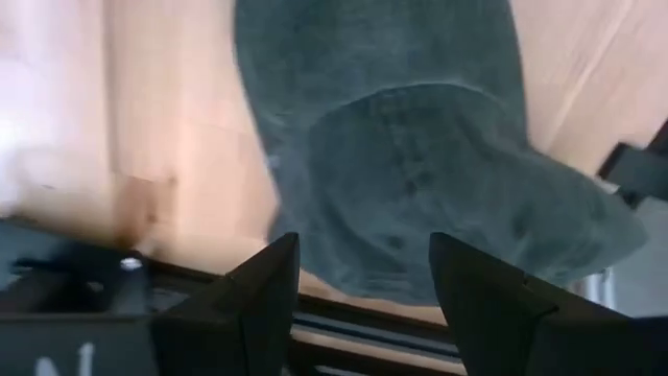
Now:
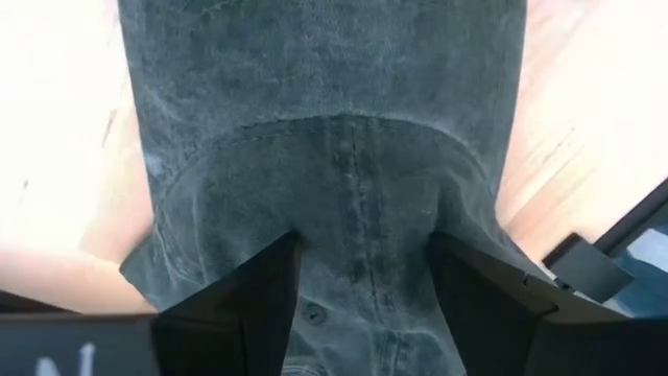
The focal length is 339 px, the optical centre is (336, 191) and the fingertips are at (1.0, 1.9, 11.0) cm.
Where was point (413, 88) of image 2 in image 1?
[423, 62]
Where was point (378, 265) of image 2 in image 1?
[423, 179]
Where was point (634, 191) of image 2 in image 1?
out of view
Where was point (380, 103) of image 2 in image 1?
[402, 78]
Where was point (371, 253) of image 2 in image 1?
[417, 171]
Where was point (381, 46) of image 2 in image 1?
[395, 45]
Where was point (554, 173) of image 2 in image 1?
[588, 78]
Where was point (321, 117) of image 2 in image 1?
[366, 97]
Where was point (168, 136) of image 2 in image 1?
[280, 141]
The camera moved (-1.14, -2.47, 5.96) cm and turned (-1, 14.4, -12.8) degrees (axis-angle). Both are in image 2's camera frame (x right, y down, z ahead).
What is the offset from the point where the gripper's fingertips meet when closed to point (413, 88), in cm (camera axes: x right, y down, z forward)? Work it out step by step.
Match in image 1: (423, 62)
Lens distortion: small
With the camera's turn undone = (423, 62) rotated by (1, -14.4, 12.8) degrees = (363, 73)
Disparity in x = 363 − 413 = -50 px
Pixels from centre = 363 − 336 = 27 px
Depth = (focal length × move right − pixels from centre × move ahead) ÷ disparity = (339 × (-1.14) − 27 × 5.96) ÷ (-50) = (-386.46 − 160.92) ÷ (-50) = -547.38 ÷ (-50) = 10.9 cm
Right of the camera = (x − centre x) × depth ÷ focal length = (413 − 336) × 10.9 ÷ 339 = 2.5 cm
Down from the camera = (y − centre y) × depth ÷ focal length = (88 − 191) × 10.9 ÷ 339 = -3.3 cm
Offset = (right, down, depth) − fingertips = (2.5, -3.3, 10.9) − (1.0, 1.9, 11.0) = (1.5, -5.2, -0.1) cm
If I closed now, would that point be between the fingertips? no
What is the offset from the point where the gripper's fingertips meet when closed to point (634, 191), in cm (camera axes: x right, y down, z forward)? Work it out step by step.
Match in image 1: out of view, so can't triangulate
Estimated depth ≈ 18.7 cm
Right of the camera ≈ 16.6 cm
Down from the camera ≈ 0.0 cm
Offset = (right, down, depth) − fingertips = (16.6, 0.0, 18.7) − (1.0, 1.9, 11.0) = (15.6, -1.9, 7.7) cm
If I closed now, would that point be between the fingertips? no
